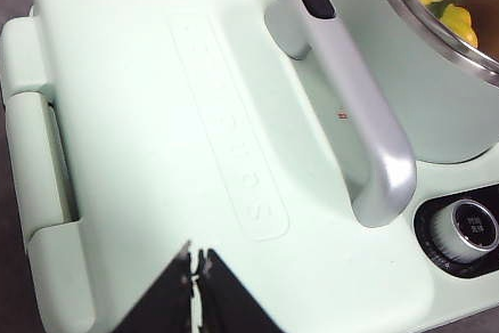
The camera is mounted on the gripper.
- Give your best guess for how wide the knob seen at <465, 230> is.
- About 0.038 metres
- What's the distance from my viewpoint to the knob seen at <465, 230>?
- About 0.298 metres
